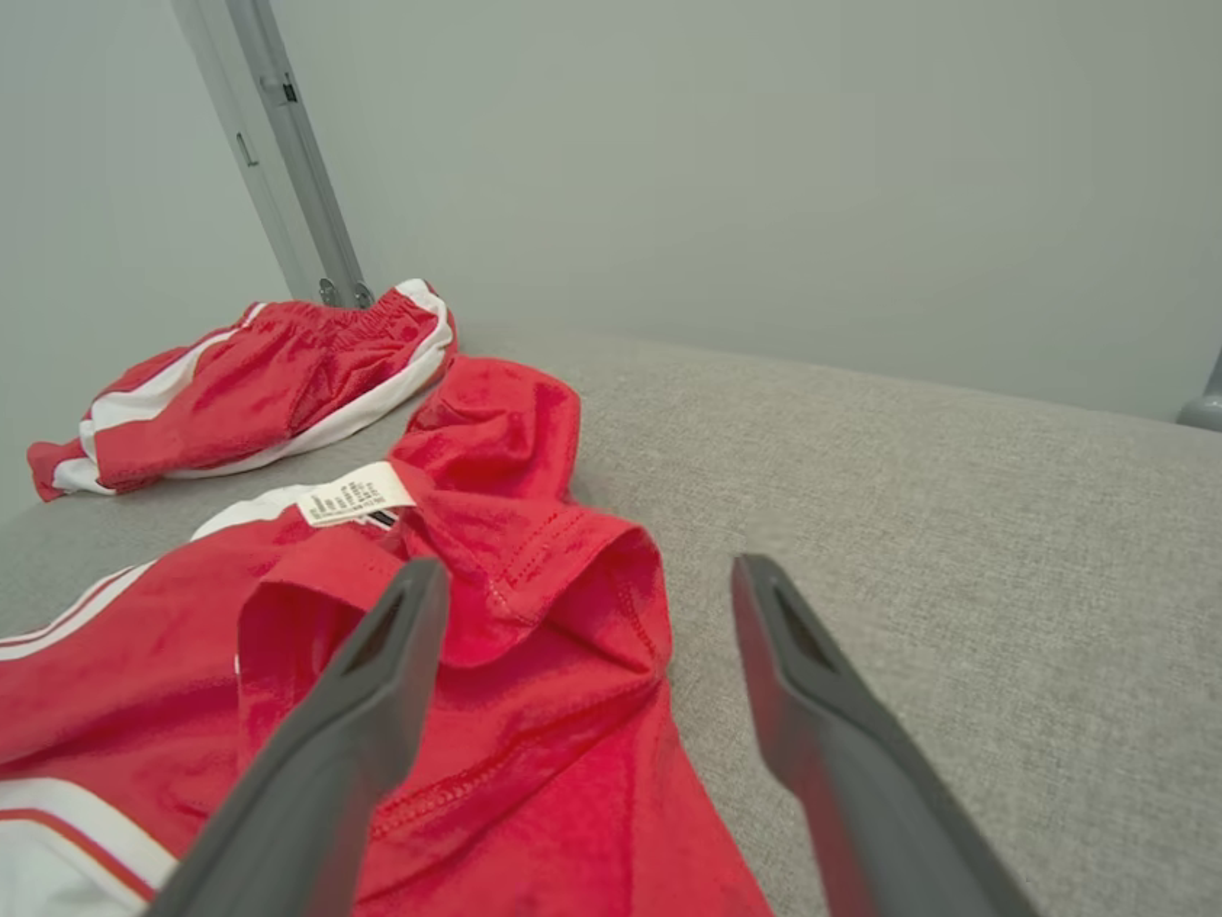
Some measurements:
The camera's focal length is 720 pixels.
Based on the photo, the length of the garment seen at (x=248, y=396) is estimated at 266mm.
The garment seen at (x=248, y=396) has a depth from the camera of 371mm.
